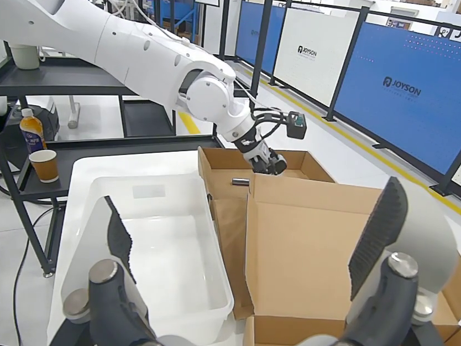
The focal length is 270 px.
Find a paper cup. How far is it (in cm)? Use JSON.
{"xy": [43, 162], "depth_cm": 99.8}
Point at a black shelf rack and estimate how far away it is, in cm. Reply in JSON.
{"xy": [58, 77], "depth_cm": 80.8}
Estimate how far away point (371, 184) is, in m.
1.89
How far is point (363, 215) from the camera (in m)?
0.48
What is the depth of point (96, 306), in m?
0.07
